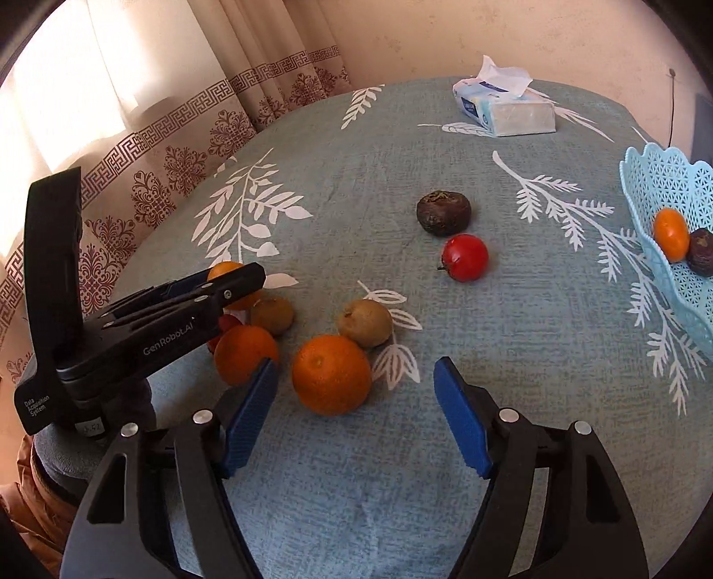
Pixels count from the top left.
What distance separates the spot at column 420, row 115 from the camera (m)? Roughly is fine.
0.34 m
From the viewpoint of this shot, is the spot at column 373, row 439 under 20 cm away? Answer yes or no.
yes
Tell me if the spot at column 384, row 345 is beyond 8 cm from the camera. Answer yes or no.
yes
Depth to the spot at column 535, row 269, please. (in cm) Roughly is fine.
14 cm
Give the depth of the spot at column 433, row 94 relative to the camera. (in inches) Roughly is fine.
14 in
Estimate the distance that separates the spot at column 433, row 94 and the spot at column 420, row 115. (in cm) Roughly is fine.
8 cm
